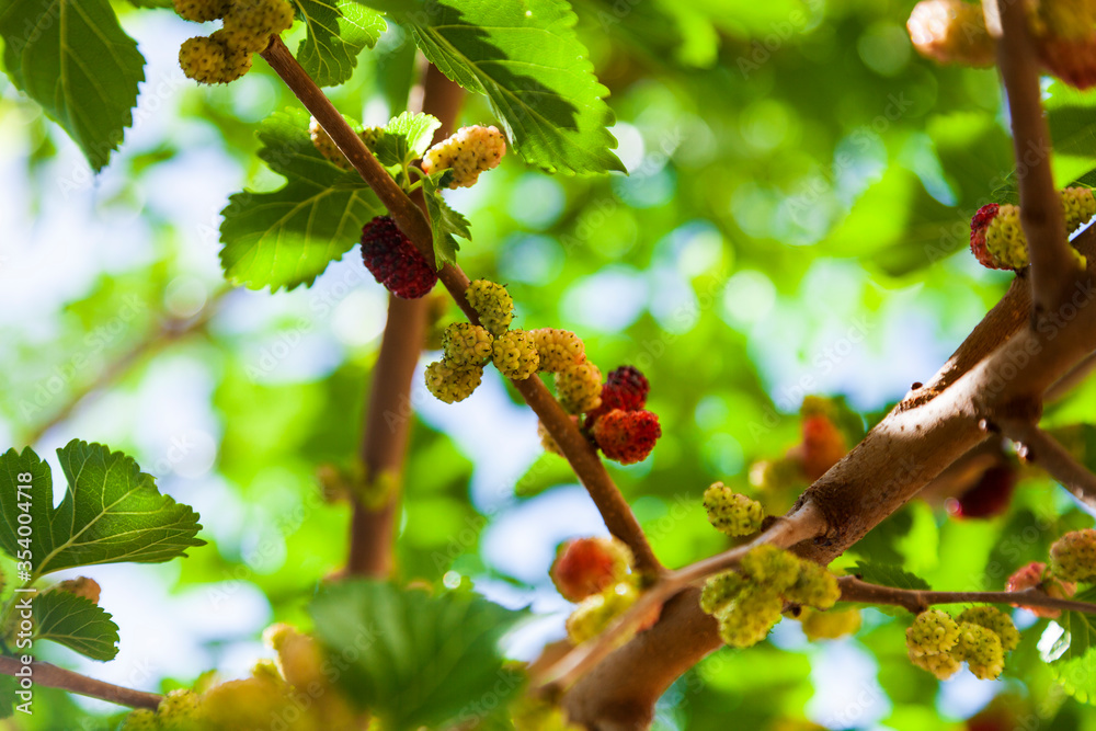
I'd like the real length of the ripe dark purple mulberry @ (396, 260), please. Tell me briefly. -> About 1 inch, I think.
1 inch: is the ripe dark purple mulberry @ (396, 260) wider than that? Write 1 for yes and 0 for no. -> 0
